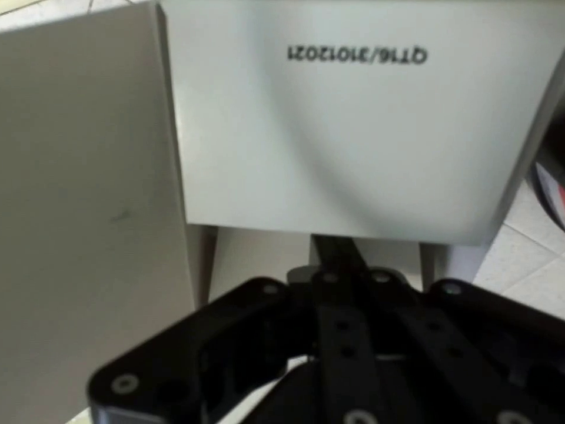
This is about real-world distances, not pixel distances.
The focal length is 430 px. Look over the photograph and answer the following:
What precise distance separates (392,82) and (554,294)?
0.288 metres

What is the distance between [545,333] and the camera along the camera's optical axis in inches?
4.16

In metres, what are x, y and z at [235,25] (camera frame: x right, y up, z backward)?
(-0.011, 0.045, -0.103)

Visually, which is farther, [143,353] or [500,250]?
[500,250]

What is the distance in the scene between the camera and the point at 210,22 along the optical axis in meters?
0.102

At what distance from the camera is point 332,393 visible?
75 millimetres

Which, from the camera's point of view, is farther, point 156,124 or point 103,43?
point 156,124

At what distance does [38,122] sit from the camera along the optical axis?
8.8cm

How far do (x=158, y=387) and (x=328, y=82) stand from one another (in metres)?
0.080

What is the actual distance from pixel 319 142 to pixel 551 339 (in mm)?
72

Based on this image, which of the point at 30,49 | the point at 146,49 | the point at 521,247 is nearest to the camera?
the point at 30,49

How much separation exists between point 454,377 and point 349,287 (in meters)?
0.045

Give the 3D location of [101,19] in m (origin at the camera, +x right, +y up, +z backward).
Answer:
(-0.039, 0.042, -0.091)

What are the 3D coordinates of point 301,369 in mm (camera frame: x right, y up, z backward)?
(4, -34, -93)

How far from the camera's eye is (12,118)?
0.275 ft

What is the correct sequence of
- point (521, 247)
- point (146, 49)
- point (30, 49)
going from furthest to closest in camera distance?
point (521, 247)
point (146, 49)
point (30, 49)

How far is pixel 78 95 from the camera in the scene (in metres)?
0.093

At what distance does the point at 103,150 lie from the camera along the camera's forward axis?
0.105m

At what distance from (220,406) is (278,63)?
0.273 ft

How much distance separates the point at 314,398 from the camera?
0.083m

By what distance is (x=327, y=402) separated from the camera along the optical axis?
0.240 ft

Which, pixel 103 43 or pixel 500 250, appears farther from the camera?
pixel 500 250
